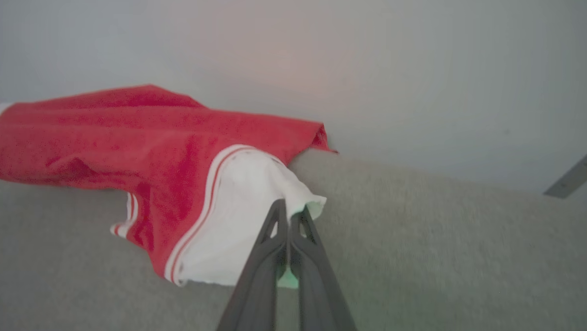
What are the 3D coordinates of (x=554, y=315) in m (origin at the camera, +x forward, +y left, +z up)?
(0.140, -0.166, -0.095)

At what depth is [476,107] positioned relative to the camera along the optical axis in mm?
304

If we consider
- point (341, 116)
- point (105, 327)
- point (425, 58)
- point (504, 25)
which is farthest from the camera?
point (341, 116)

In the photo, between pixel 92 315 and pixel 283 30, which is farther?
pixel 283 30

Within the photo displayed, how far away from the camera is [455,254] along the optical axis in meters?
0.18

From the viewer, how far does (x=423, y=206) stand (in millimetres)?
212

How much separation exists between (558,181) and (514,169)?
0.188 ft

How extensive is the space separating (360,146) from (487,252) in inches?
10.42

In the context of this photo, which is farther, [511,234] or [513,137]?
[513,137]

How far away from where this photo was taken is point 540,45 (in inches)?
9.38

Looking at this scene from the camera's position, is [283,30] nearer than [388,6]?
No

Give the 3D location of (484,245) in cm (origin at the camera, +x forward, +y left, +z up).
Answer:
(17.9, -14.5, -6.1)

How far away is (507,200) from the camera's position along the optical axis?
0.686 feet

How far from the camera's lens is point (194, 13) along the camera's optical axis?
0.36m

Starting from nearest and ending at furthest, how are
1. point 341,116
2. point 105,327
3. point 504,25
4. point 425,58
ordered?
point 105,327, point 504,25, point 425,58, point 341,116

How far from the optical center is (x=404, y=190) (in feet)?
0.75

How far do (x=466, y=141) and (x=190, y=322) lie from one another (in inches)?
15.29

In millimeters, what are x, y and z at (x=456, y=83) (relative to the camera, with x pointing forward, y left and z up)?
(295, -193, 97)

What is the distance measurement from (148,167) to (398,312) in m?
0.21

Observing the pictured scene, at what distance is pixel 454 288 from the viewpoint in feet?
0.52

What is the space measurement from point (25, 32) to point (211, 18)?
40.4cm

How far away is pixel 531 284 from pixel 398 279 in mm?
89

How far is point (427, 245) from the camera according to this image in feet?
0.60
